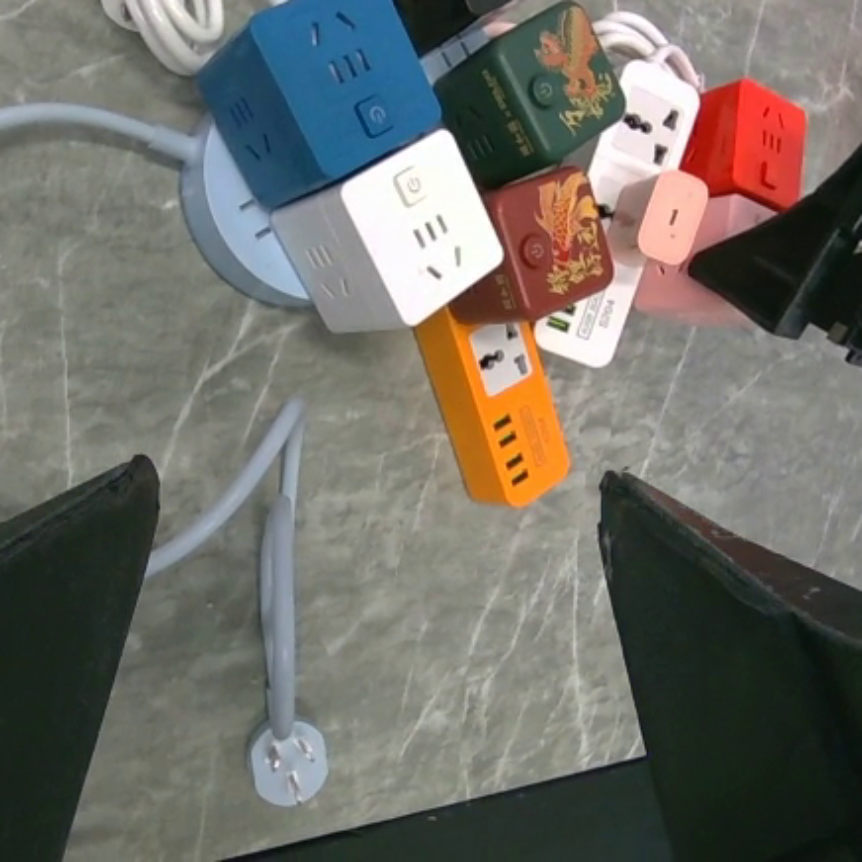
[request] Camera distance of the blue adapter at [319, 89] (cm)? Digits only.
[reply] 26.5
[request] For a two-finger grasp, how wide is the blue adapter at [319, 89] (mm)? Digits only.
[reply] 81
